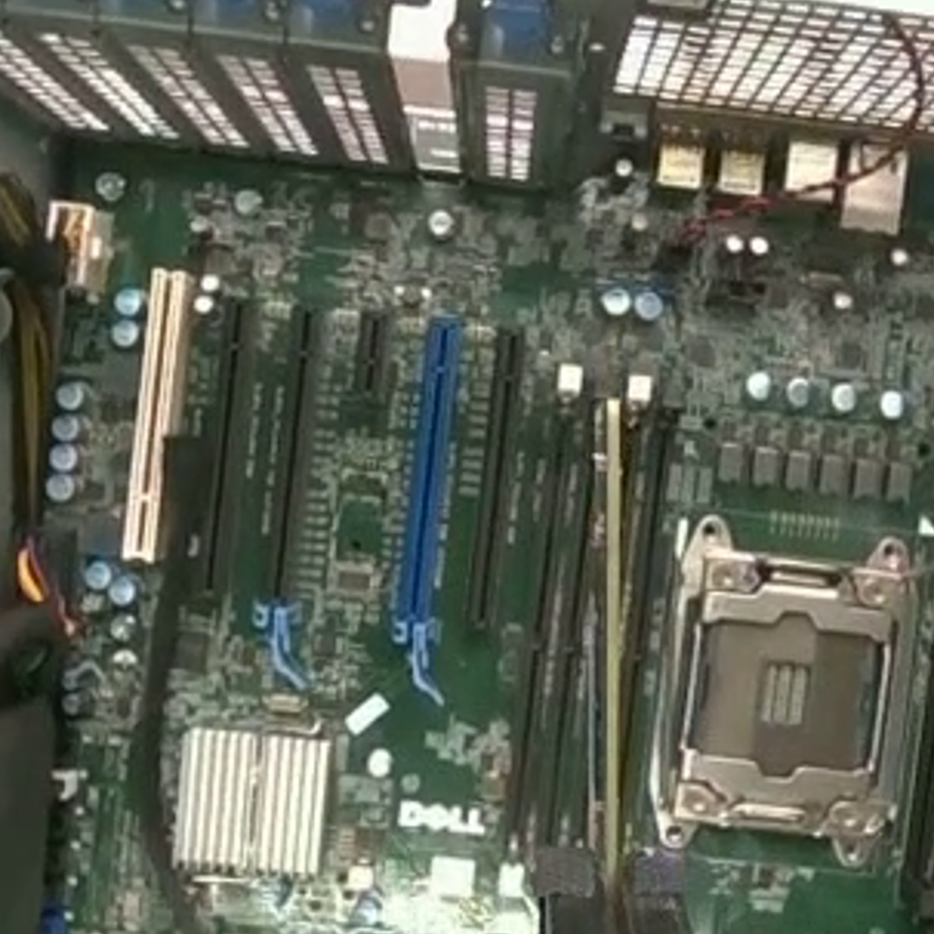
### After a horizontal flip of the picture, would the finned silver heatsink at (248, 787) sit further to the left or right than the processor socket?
right

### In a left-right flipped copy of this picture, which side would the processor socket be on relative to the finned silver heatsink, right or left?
left

